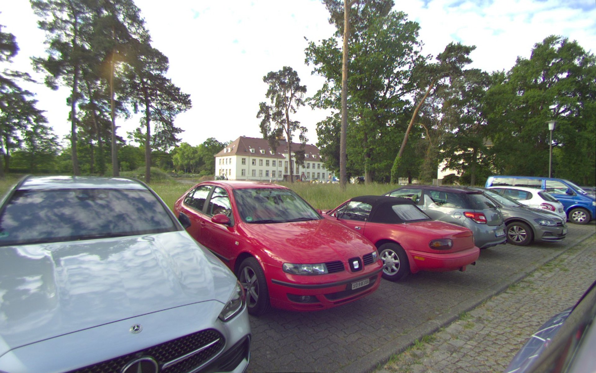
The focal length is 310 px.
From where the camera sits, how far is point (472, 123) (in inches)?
2213

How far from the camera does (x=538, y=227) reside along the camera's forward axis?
7.80m

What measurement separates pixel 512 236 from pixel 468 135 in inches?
1744

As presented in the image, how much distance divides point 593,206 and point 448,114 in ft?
97.3

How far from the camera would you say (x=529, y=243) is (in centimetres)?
814

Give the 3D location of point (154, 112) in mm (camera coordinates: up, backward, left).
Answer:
(10033, -45652, 20739)

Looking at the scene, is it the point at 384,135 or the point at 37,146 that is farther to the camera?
the point at 37,146

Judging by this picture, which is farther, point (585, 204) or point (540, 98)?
point (540, 98)

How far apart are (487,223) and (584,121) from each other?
67027 mm

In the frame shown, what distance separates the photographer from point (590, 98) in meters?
49.6

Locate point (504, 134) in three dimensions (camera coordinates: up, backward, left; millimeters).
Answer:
(8796, -57589, -39279)

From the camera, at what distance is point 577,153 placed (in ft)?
161

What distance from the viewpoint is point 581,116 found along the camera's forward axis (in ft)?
167

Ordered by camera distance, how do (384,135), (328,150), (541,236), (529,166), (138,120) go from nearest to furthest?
(541,236)
(138,120)
(384,135)
(529,166)
(328,150)

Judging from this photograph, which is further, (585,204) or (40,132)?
(40,132)

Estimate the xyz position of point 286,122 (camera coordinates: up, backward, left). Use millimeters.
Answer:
(11153, -58587, 1487)

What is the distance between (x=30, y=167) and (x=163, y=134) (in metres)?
59.8

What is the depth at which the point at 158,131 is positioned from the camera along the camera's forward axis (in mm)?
45382

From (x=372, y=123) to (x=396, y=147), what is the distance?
17.0 feet

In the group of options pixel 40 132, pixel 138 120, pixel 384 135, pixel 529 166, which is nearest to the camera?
pixel 138 120

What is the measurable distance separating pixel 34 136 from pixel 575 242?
338ft

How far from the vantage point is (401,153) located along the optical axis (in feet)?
144

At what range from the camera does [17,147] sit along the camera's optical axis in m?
77.1
